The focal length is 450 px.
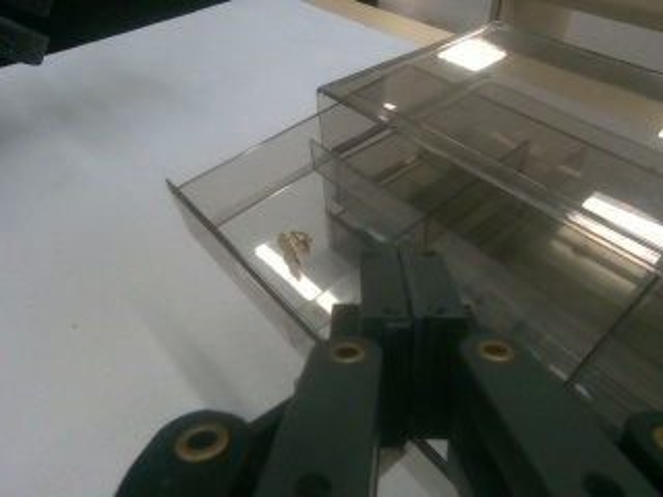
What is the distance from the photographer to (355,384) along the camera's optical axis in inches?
2.48

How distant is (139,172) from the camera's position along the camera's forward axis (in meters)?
0.36

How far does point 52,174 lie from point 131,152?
0.195 ft

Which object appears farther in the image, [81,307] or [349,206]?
[81,307]

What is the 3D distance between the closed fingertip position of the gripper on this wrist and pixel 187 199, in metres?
0.10

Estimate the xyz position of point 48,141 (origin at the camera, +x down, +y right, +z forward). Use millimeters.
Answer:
(-91, -240, 395)

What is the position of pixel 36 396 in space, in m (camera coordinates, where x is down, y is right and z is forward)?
(0.073, -0.145, 0.228)

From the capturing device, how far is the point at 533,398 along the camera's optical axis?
5.8 cm

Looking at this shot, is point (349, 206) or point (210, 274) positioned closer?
point (349, 206)

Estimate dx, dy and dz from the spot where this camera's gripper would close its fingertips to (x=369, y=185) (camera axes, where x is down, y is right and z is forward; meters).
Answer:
(-0.037, 0.004, 0.108)

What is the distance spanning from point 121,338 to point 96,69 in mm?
365

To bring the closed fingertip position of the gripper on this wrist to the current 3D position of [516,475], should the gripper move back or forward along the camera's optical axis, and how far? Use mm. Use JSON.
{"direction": "back", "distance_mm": 60}

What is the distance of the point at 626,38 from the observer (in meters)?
1.82

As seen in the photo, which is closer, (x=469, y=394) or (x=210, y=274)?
(x=469, y=394)

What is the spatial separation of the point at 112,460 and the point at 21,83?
0.43 meters

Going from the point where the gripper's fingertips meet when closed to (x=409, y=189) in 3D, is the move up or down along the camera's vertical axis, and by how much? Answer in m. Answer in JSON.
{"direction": "up", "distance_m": 0.033}

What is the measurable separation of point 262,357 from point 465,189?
0.13 meters

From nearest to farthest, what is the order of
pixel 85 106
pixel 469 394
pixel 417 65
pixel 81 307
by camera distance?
pixel 469 394, pixel 417 65, pixel 81 307, pixel 85 106

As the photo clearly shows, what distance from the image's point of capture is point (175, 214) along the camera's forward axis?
12.57 inches

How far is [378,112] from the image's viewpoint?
197 mm

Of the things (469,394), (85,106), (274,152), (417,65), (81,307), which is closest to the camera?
(469,394)

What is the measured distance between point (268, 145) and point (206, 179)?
31 mm

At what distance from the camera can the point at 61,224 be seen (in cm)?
31.9

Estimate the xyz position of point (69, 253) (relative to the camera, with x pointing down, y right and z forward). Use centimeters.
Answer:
(0.3, -16.8, 29.8)

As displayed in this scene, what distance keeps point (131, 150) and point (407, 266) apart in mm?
346

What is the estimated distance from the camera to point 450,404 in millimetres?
77

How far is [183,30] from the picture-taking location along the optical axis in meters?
0.56
